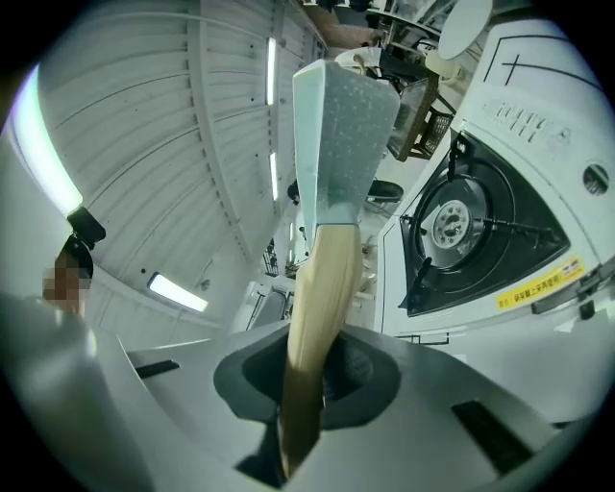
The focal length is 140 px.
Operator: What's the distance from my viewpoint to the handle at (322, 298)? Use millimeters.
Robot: 68 mm.
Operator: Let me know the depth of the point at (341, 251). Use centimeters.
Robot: 7.0 cm.
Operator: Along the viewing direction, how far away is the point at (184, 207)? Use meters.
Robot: 1.699 m.
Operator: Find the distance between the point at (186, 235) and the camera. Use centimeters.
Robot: 189.5 cm.
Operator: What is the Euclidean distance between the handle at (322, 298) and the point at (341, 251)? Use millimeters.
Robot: 25 mm.
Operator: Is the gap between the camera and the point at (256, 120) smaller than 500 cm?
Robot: Yes.
